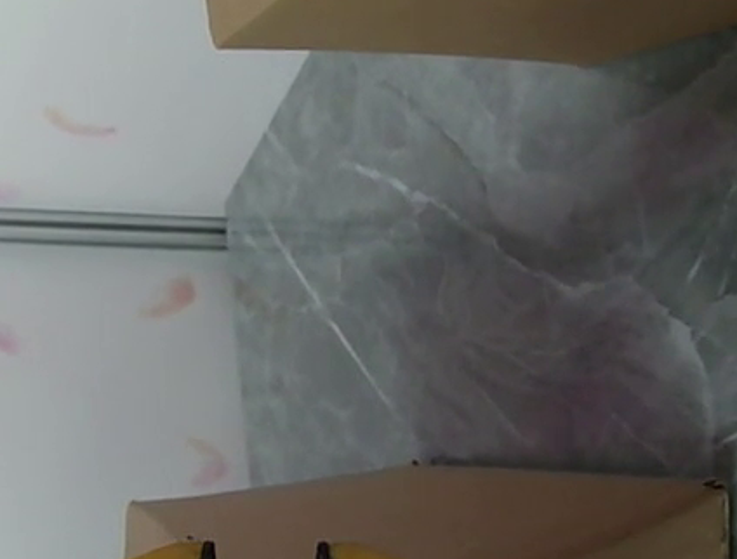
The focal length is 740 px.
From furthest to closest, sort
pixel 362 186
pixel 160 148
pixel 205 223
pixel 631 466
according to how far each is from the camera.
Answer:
1. pixel 205 223
2. pixel 160 148
3. pixel 362 186
4. pixel 631 466

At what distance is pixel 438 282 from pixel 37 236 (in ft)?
1.779

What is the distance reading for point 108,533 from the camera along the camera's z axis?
2.313 ft

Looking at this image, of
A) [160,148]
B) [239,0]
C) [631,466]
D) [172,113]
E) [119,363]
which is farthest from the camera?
[119,363]

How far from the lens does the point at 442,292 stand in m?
0.410

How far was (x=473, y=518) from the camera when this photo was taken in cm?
24.6

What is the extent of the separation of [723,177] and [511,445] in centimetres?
17.0

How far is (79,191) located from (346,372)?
400 mm

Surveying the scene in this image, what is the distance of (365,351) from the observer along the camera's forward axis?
496 mm

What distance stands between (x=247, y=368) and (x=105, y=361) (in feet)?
0.546

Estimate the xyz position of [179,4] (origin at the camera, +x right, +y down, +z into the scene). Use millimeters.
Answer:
(-137, -203, 507)

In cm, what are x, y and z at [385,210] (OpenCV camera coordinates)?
(1.1, -4.4, 47.1)

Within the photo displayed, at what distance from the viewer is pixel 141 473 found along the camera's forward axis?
2.430ft

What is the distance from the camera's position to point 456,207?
0.396 meters

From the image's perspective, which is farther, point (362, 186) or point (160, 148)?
point (160, 148)

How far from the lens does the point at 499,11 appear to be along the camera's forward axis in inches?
8.02

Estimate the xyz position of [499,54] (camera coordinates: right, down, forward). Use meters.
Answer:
(0.052, -0.084, 0.268)

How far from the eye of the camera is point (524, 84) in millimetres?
339

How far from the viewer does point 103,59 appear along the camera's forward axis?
1.814ft

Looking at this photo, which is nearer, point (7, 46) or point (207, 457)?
point (7, 46)

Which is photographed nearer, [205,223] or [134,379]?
[134,379]

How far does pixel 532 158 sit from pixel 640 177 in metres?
0.071

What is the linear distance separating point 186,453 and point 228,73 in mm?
410
